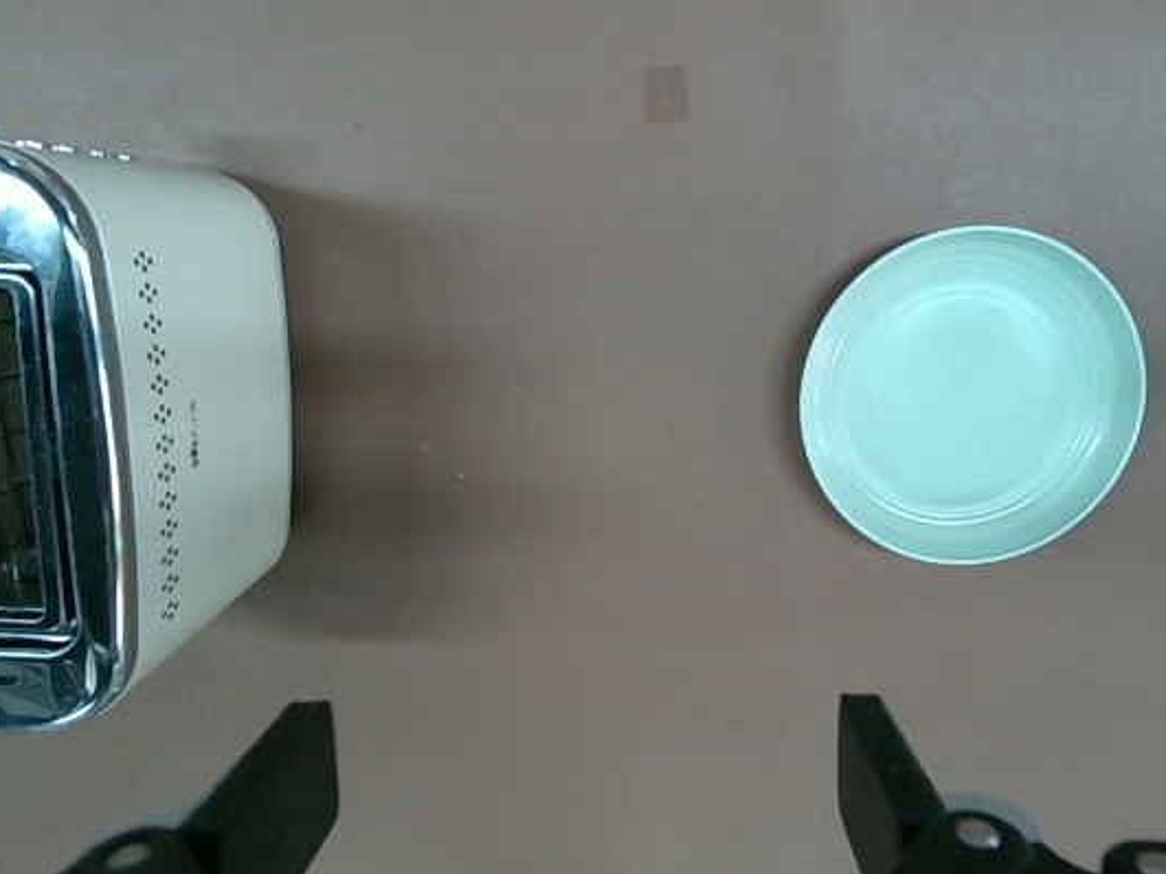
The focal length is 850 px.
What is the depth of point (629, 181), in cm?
48.7
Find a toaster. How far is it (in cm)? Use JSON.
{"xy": [91, 431], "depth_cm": 33.3}
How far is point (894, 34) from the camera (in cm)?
47.1
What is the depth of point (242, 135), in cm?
48.5
